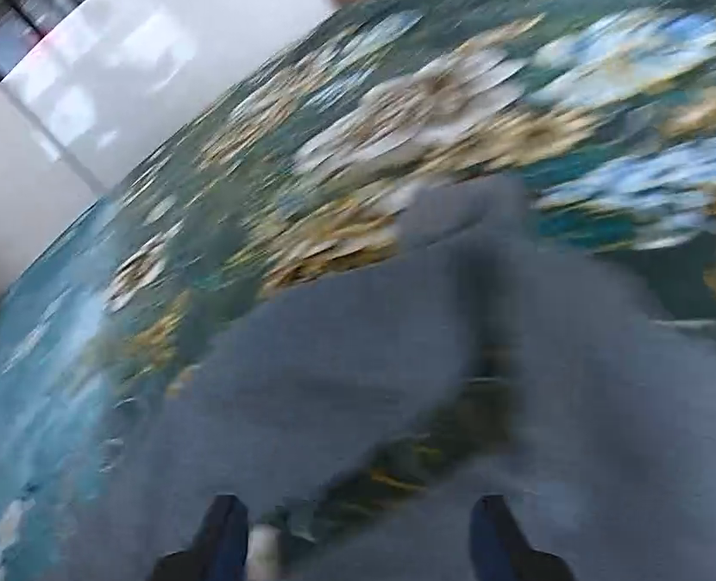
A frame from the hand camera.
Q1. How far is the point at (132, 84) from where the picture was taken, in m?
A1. 1.550 m

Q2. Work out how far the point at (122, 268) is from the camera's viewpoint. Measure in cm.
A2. 76.1 cm

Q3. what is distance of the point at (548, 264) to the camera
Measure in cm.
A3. 27.5 cm

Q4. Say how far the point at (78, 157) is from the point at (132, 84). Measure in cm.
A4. 30.2 cm

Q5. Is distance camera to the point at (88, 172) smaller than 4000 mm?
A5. Yep

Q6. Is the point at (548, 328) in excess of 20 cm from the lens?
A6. Yep

